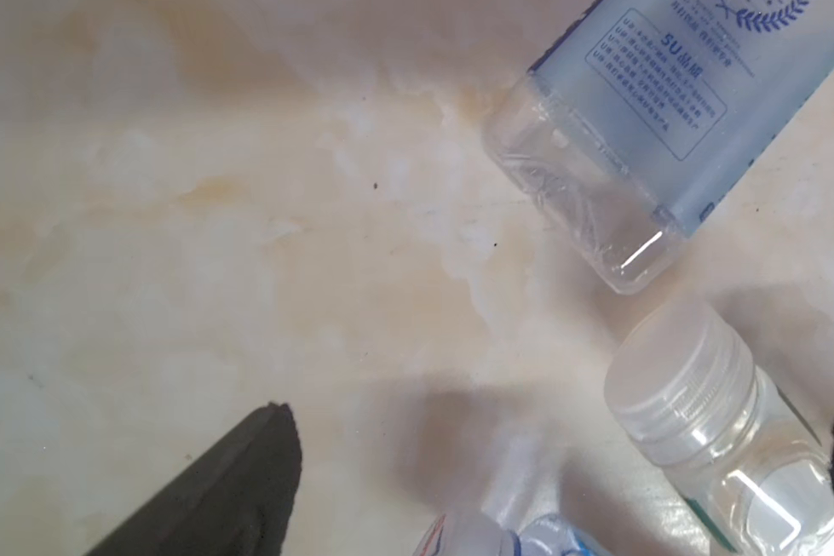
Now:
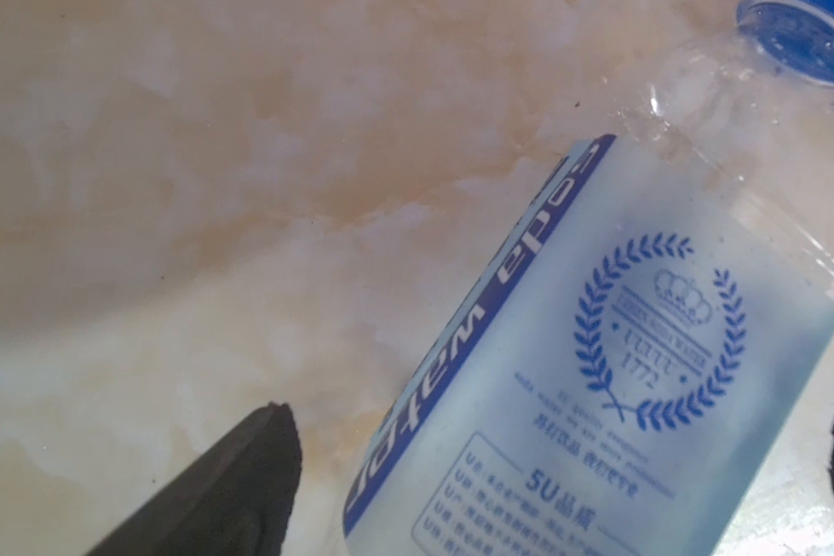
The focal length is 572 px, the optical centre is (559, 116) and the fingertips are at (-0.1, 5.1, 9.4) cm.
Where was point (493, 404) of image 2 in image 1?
out of view
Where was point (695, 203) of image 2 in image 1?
out of view
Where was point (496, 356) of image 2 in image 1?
out of view
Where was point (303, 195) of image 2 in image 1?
out of view
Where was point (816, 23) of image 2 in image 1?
out of view
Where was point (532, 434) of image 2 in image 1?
[667, 12]
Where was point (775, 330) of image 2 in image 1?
out of view
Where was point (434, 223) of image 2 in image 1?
out of view
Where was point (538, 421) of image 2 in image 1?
[673, 4]
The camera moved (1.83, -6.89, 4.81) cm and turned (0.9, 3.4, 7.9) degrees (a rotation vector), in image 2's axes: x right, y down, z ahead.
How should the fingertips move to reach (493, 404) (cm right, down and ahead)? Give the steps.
In image 1: out of view, so can't triangulate
Estimated depth: about 8.9 cm
Right of the camera: about -1.0 cm
Down from the camera: about 4.2 cm
From the fingertips = (right, down, depth) - fingertips = (-1.0, 4.2, 8.9) - (-0.1, 5.1, 9.4) = (-0.9, -0.9, -0.5) cm
Between the fingers? maybe
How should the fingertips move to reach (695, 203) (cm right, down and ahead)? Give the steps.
In image 1: out of view, so can't triangulate
Estimated depth: about 9.6 cm
Right of the camera = (x - centre x) * depth / focal length = (695 - 559) * 9.6 / 572 = 2.3 cm
Down from the camera = (y - centre y) * depth / focal length = (203 - 116) * 9.6 / 572 = 1.5 cm
From the fingertips = (right, down, depth) - fingertips = (2.3, 1.5, 9.6) - (-0.1, 5.1, 9.4) = (2.4, -3.6, 0.2) cm
Between the fingers? no
